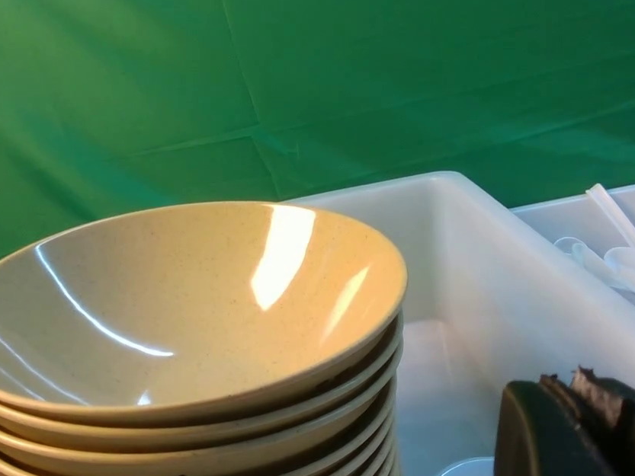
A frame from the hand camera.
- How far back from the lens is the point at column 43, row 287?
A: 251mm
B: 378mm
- B
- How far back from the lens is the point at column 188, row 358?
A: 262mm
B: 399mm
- B
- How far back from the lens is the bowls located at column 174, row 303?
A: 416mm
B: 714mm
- A
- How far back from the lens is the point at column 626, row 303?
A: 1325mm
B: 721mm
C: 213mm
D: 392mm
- D
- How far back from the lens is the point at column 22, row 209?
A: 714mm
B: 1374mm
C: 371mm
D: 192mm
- A
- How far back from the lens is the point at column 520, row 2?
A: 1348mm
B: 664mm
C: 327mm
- B
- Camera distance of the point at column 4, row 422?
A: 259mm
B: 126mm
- A
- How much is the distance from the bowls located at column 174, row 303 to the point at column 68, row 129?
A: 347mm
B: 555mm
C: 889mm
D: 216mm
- A
